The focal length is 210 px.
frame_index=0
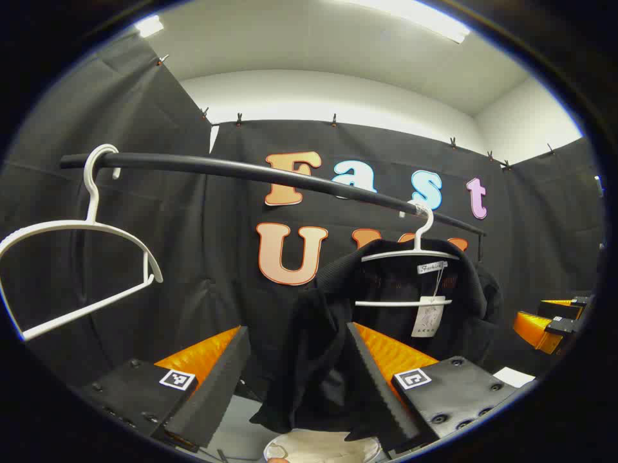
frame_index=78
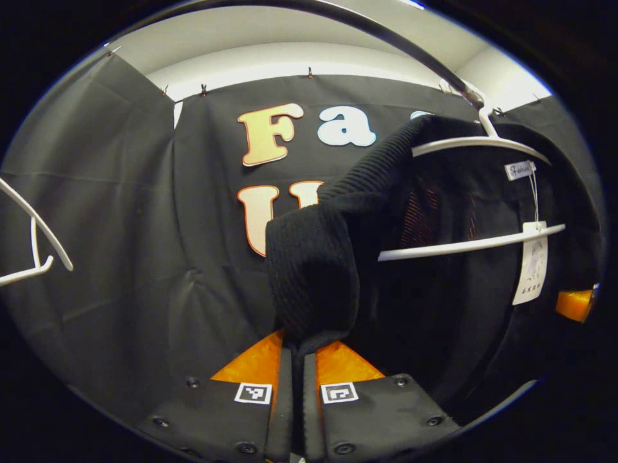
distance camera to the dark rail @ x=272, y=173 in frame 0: 201 millimetres
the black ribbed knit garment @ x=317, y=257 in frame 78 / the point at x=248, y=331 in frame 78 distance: 859 millimetres
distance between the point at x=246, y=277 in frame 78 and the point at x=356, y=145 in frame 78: 730 millimetres
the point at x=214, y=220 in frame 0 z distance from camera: 907 millimetres
